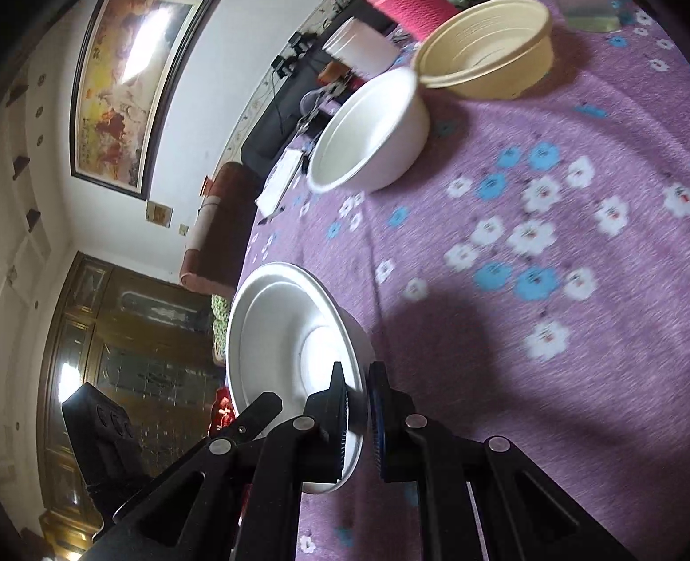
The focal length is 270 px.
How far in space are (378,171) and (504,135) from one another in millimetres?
102

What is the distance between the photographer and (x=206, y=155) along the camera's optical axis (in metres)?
1.74

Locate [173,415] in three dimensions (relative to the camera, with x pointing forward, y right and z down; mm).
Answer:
(2390, -1986, 1487)

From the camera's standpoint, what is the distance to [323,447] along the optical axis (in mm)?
70

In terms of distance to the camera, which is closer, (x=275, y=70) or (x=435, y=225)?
(x=435, y=225)

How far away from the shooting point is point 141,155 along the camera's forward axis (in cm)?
158.3

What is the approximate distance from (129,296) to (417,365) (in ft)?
12.05

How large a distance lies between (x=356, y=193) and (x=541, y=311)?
0.729 feet

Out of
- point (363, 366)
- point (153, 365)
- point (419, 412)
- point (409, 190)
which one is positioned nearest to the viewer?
point (363, 366)

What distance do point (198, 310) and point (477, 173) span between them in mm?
3656

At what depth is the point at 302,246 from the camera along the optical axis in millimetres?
362

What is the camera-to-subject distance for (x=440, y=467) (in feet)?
0.17

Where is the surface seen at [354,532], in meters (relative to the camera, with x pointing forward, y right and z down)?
(0.135, 0.005, 0.182)

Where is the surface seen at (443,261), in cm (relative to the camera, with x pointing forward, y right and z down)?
(16.5, 6.2, -1.3)

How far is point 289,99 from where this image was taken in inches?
49.15

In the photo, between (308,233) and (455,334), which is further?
(308,233)

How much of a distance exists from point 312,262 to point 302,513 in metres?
0.27

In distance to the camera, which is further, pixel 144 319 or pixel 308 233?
pixel 144 319

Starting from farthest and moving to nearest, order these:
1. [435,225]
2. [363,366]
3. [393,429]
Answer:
[435,225] → [363,366] → [393,429]

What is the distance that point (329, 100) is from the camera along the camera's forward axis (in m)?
0.34

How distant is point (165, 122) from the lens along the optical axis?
141.0 cm

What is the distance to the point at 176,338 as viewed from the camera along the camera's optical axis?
2.84 m

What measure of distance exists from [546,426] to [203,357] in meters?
3.53
